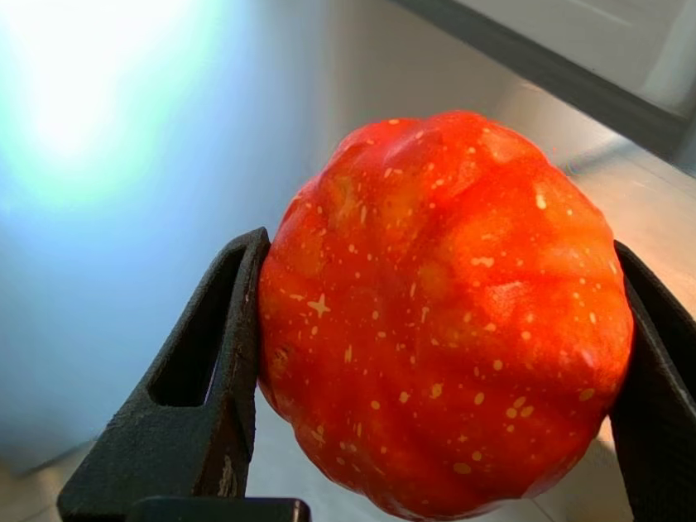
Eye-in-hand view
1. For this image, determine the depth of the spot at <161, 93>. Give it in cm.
approximately 67.4 centimeters
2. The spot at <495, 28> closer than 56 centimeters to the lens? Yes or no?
yes
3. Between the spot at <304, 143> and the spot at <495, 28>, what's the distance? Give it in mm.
approximately 479 millimeters
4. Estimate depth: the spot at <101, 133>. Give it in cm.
approximately 66.1 centimeters
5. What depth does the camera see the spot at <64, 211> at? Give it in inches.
approximately 27.4 inches
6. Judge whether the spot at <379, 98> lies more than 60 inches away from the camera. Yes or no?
no
